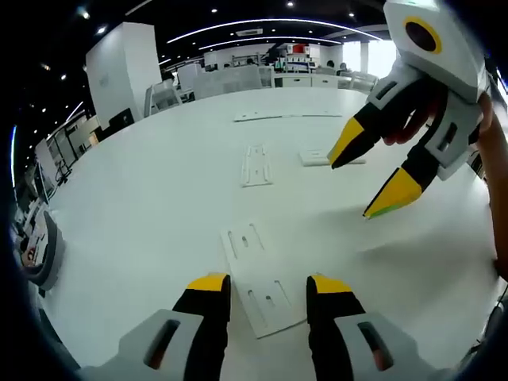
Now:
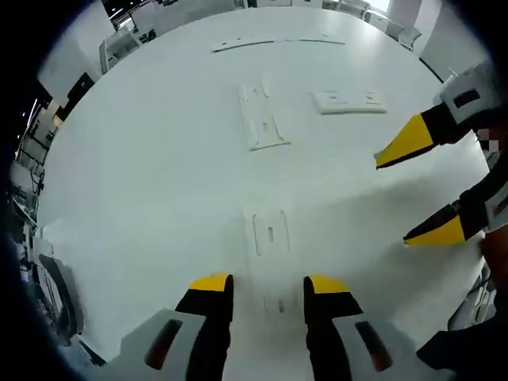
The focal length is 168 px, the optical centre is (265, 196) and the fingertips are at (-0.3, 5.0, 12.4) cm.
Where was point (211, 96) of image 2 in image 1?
[224, 151]
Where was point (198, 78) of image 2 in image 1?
[218, 138]
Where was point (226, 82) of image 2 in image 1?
[237, 143]
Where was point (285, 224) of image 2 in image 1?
[256, 233]
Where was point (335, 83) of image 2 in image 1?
[321, 145]
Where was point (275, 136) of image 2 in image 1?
[262, 179]
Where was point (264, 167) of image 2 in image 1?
[249, 198]
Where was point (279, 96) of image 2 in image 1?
[273, 154]
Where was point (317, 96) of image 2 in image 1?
[303, 154]
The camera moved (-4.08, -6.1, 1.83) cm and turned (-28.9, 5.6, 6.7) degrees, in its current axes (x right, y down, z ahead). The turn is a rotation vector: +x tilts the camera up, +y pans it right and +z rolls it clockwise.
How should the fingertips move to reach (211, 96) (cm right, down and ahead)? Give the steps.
Match in image 1: (224, 151)
Lens distortion: too large to triangulate
Depth ≈ 18.0 cm
Right of the camera ≈ -6.9 cm
Down from the camera ≈ -12.8 cm
Offset = (right, down, depth) - fingertips = (-6.9, -12.8, 18.0) - (-0.3, 5.0, 12.4) = (-6.6, -17.8, 5.6) cm
Is that point where the fingertips would close? no
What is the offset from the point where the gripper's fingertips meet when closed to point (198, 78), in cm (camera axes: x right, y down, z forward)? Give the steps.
Match in image 1: (218, 138)
Lens distortion: too large to triangulate
Depth ≈ 19.7 cm
Right of the camera ≈ -10.3 cm
Down from the camera ≈ -18.3 cm
Offset = (right, down, depth) - fingertips = (-10.3, -18.3, 19.7) - (-0.3, 5.0, 12.4) = (-10.0, -23.3, 7.3) cm
Is that point where the fingertips would close? no
